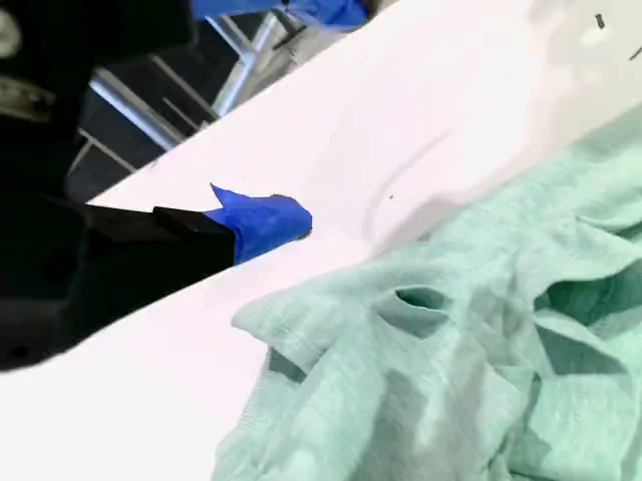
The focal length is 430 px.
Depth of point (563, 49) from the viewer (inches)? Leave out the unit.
6.6
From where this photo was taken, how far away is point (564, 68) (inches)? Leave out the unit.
6.4
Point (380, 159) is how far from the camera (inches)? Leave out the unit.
8.3
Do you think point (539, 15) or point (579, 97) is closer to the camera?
point (579, 97)
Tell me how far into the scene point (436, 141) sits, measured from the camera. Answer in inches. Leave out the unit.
7.5
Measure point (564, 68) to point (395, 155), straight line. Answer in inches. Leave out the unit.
2.9
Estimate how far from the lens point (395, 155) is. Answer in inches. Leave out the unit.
8.0
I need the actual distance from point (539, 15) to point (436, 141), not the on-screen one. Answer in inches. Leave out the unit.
2.7
